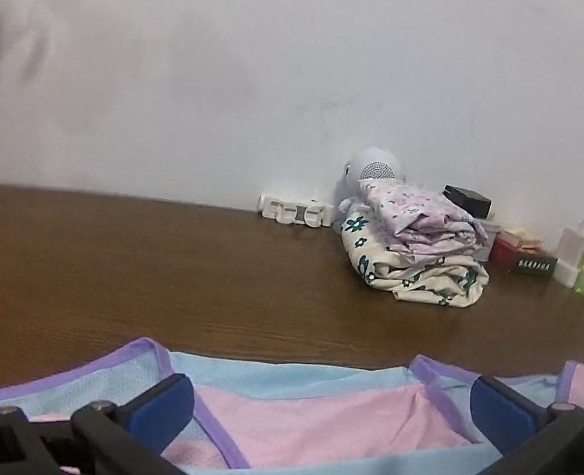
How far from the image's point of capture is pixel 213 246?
49.6 centimetres

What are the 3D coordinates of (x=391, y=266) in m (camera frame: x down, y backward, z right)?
(0.030, -0.451, 0.104)

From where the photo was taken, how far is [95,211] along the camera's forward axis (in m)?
0.538

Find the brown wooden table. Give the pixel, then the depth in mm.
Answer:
[157,275], 400 mm

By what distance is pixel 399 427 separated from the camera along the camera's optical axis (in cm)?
25.2

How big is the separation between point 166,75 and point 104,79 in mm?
96

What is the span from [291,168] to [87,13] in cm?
40.0

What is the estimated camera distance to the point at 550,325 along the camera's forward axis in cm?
45.1

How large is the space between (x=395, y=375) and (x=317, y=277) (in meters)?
0.173

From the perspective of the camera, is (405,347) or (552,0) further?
(552,0)

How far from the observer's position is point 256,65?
1.933ft

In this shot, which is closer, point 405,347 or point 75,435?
point 75,435

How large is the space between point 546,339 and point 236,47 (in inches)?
21.67

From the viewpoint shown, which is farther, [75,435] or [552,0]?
[552,0]

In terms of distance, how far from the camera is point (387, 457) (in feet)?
0.743

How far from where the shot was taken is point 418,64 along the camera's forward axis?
1.972 ft

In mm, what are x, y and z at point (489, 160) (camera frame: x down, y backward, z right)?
(-132, -659, 322)

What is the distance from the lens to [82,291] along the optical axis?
344 millimetres
